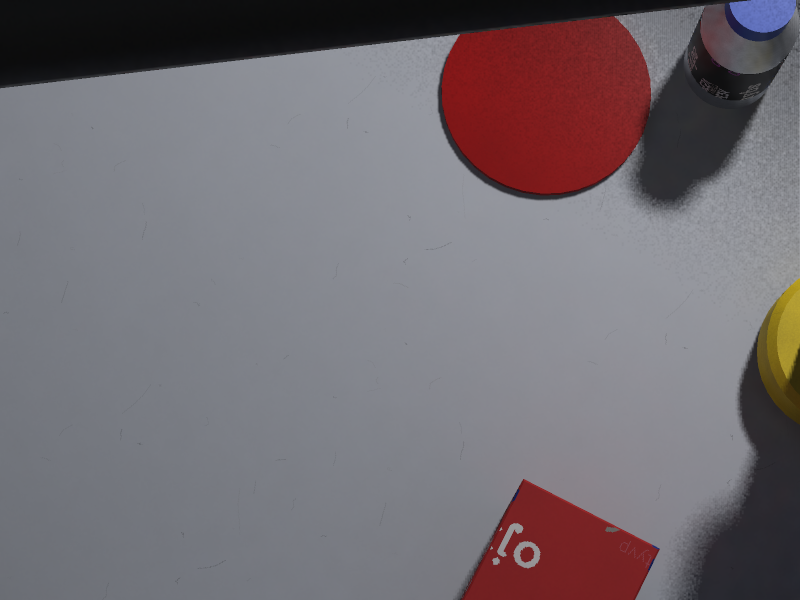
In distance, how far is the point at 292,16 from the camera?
0.457 m

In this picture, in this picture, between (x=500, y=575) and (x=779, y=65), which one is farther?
(x=779, y=65)

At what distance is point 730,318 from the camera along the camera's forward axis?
1024 millimetres

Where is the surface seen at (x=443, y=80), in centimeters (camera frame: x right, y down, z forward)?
(2.1, -10.7, 104.2)

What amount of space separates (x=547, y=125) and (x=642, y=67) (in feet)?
0.182

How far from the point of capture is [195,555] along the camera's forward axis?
1.002 m

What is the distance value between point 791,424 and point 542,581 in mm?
206

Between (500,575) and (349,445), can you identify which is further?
(349,445)

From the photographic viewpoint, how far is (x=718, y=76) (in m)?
1.003

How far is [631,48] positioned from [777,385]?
7.21 inches

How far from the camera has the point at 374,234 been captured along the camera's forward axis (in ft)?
3.385

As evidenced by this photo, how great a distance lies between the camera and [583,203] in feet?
3.396

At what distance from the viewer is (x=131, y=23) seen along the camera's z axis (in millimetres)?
462

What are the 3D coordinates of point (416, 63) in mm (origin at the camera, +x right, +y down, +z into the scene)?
(8, -116, 1048)

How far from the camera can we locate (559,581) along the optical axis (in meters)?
0.863

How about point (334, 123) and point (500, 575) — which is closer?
point (500, 575)

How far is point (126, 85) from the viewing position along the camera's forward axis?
3.429 ft

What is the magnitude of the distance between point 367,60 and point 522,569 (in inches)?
11.79

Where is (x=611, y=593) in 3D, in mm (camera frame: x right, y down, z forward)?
(85, 119, 862)

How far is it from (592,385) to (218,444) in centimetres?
18.0

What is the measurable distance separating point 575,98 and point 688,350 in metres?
0.135
